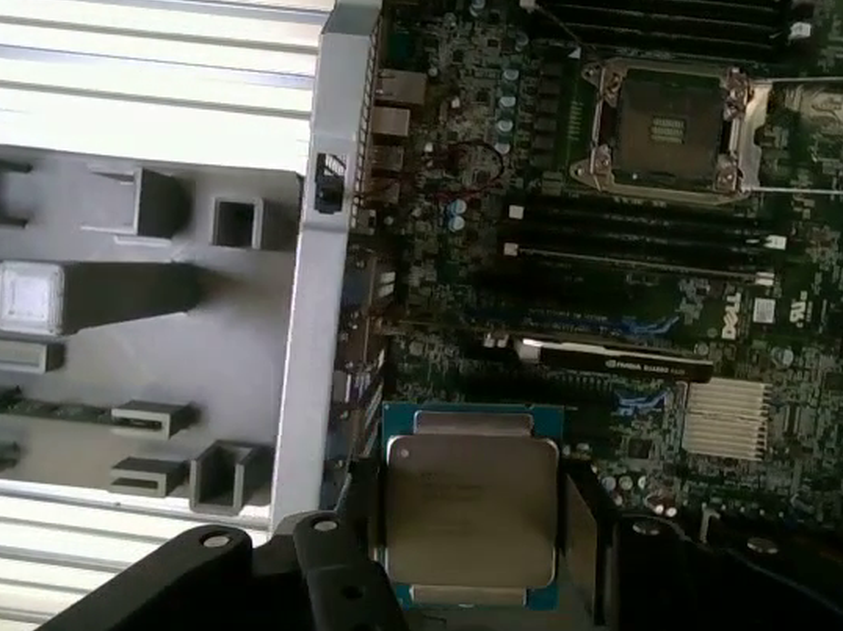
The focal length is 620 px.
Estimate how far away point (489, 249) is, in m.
0.354
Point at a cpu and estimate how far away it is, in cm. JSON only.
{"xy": [469, 511], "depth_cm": 15.6}
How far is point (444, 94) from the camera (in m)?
0.352
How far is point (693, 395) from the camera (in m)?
0.349
